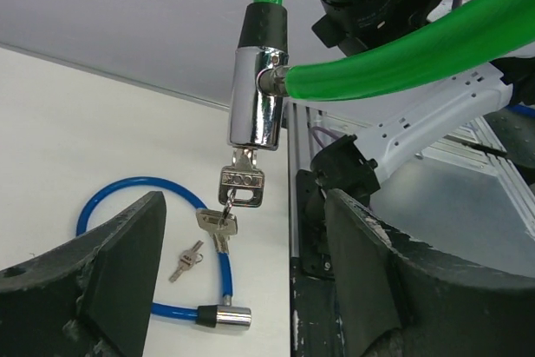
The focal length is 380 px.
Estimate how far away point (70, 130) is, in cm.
57.0
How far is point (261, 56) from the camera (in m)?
0.146
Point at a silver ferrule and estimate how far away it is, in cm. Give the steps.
Pixel: (256, 109)
Endpoints: (252, 148), (262, 48)
Apparent size = sqrt((262 - 252)^2 + (148 - 48)^2) = 100 px
Physical size: about 3.9 cm
Depth = focal length * physical size / apparent size = 380 * 3.9 / 100 = 14.8 cm
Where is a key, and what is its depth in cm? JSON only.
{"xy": [189, 257], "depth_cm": 47.4}
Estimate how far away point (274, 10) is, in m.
0.149
